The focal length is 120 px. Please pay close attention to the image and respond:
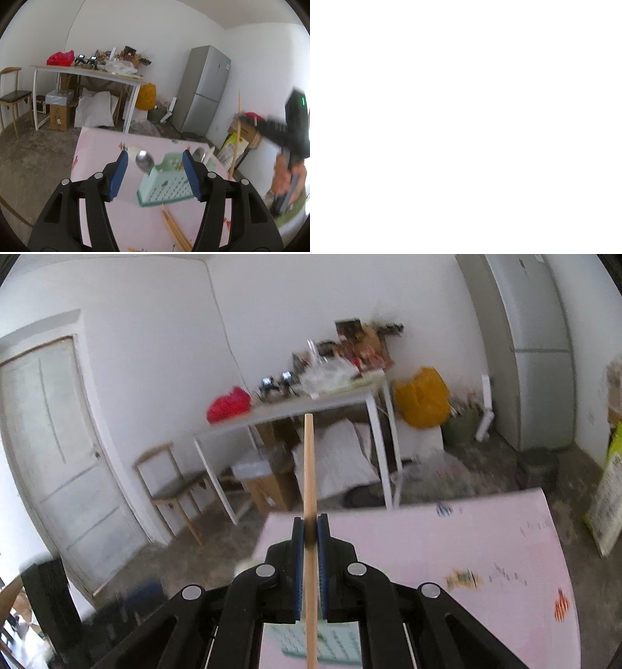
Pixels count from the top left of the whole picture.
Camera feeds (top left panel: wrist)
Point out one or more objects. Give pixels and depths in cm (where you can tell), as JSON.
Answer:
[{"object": "grey fridge", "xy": [203, 91], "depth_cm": 177.6}, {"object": "white spoon", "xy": [208, 155], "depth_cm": 26.2}, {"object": "wooden chair", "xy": [13, 97]}, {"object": "metal spoon", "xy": [144, 162], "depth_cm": 21.5}, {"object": "pink table", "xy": [101, 147], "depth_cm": 41.0}, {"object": "yellow bag", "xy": [147, 95], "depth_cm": 174.3}]

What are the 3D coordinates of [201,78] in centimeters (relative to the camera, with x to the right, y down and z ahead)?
(70.8, -69.4, 167.4)

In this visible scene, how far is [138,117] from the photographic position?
1803 millimetres

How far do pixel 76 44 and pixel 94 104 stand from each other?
1.45m

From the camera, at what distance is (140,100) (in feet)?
5.58

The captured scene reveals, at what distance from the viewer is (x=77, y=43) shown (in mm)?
1468

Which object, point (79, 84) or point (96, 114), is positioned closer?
point (96, 114)

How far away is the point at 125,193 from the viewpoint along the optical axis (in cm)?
27.2

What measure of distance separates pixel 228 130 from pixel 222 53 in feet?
4.29

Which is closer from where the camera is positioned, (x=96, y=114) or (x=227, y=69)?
(x=96, y=114)

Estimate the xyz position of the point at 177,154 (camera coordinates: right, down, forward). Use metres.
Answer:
(0.055, 0.078, 0.288)

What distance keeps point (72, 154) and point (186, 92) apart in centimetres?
190.4

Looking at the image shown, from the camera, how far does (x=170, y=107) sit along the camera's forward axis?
219.5 centimetres

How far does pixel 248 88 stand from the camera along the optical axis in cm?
141.2

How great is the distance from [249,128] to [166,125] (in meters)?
1.43

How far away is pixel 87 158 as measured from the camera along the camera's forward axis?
1.093 feet

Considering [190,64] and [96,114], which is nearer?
[96,114]

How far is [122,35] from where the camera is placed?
1.63 m
